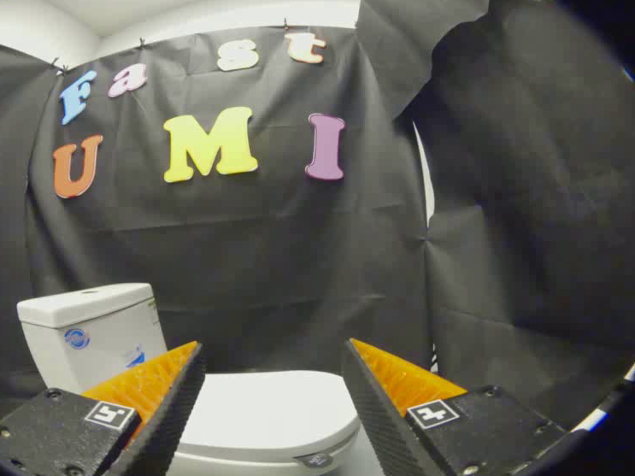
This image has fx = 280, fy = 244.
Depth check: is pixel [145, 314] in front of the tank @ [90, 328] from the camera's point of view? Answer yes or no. no
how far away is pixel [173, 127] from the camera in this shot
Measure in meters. Approximately 0.833m.
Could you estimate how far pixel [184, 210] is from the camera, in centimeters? Somewhere near 83.2cm.
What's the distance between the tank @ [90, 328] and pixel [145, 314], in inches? 8.0in or so.
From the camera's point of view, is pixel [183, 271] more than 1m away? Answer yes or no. no
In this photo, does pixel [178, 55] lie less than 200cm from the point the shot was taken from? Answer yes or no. yes
